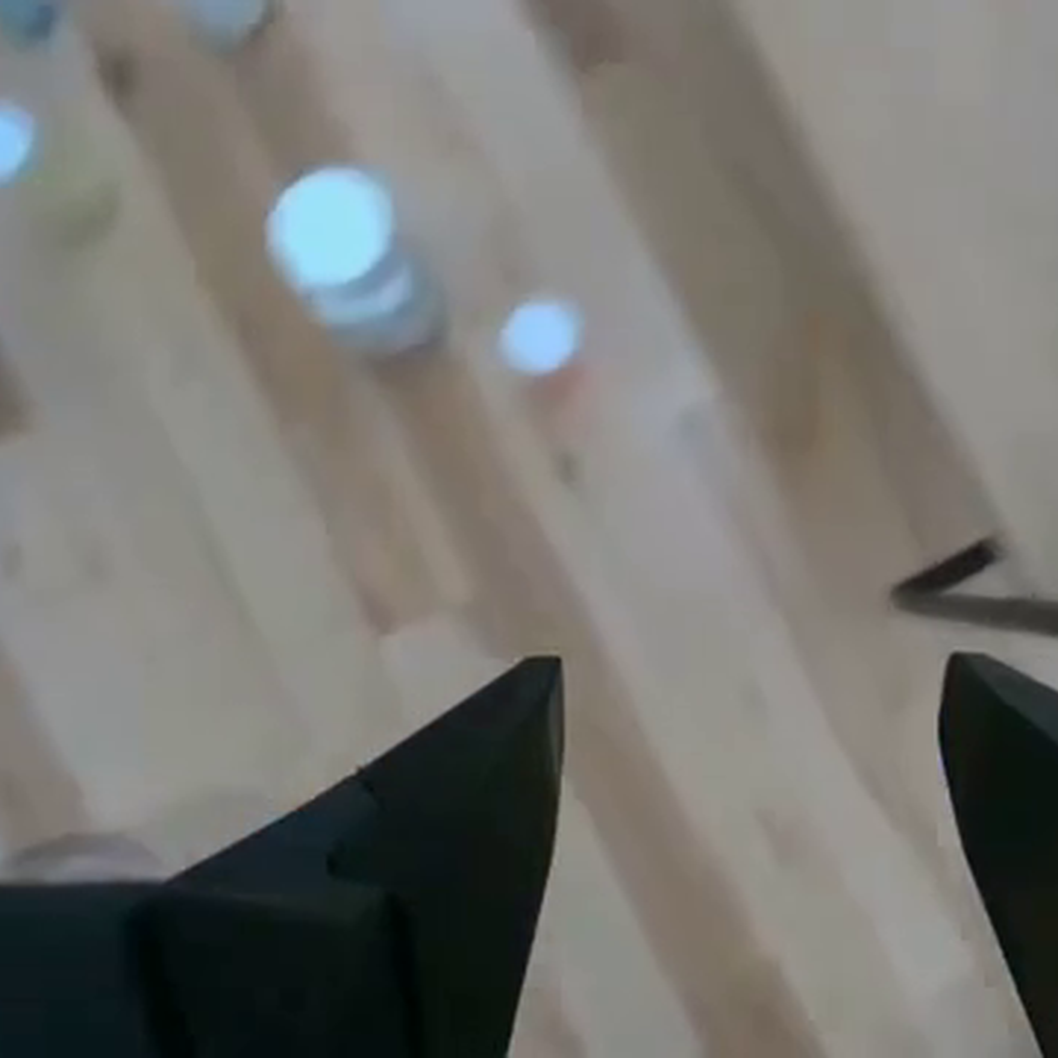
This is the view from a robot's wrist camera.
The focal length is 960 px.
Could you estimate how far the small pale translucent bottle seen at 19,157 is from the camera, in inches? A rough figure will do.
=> Approximately 13 in
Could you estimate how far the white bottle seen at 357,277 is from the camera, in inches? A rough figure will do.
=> Approximately 13 in
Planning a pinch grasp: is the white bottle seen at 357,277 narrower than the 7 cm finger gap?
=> Yes
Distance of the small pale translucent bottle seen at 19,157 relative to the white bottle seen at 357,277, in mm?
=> Approximately 137 mm
